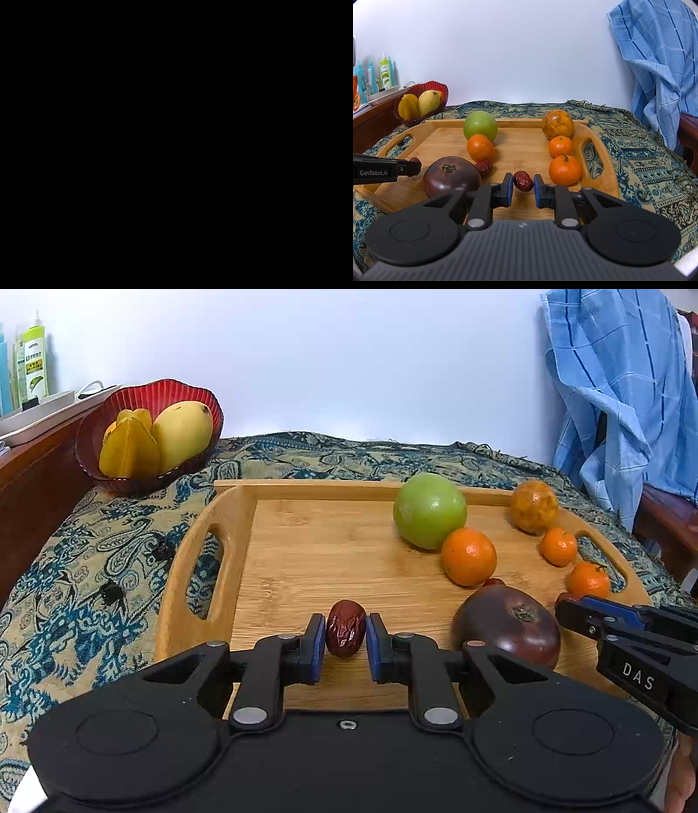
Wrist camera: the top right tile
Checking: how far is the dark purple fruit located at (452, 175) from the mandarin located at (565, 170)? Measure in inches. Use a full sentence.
A string stretched from the dark purple fruit located at (452, 175) to the mandarin located at (565, 170) would measure 4.8in.
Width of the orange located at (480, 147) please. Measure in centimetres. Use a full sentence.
The real-world width of the orange located at (480, 147) is close to 3.9cm.
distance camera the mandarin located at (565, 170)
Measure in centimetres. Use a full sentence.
From the viewpoint of this photo, the mandarin located at (565, 170) is 17.7cm away.
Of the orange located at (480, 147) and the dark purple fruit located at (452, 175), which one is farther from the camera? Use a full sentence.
Comparing the orange located at (480, 147) and the dark purple fruit located at (452, 175), the more distant object is the orange.
